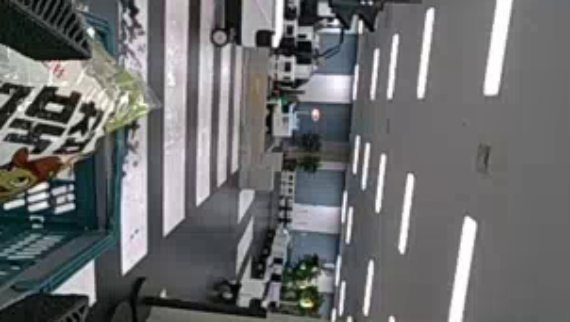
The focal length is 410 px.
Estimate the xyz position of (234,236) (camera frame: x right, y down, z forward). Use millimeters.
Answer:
(-825, 1232, 6578)

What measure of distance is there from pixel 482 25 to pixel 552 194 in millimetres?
2123

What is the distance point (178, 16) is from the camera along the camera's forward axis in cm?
317.3

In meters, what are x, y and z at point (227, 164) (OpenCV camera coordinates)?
(-0.794, 0.054, 5.529)

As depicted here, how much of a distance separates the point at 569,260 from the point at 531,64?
150.8cm

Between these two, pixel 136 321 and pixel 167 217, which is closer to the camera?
pixel 136 321

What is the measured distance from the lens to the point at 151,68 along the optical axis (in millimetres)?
2717

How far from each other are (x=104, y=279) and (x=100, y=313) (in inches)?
7.47

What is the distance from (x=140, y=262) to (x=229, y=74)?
10.163ft

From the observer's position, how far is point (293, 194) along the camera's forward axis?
48.369 ft

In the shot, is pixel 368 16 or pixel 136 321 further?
pixel 368 16

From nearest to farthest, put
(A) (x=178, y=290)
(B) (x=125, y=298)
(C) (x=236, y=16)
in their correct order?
(B) (x=125, y=298) → (A) (x=178, y=290) → (C) (x=236, y=16)

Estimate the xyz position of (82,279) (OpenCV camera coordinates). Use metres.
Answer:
(-1.030, 0.605, 1.958)

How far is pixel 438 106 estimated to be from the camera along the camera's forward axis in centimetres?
540.2

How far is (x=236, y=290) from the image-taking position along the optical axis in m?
5.899

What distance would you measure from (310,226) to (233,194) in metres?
9.427

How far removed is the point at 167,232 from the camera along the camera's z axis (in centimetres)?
321.8

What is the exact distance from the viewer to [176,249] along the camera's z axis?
11.557ft

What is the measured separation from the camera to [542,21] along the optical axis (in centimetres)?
320.3

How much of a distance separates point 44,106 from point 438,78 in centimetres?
576.0

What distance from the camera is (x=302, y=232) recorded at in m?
15.271

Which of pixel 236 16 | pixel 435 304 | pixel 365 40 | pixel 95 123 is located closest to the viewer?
pixel 95 123

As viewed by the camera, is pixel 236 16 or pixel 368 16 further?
pixel 368 16
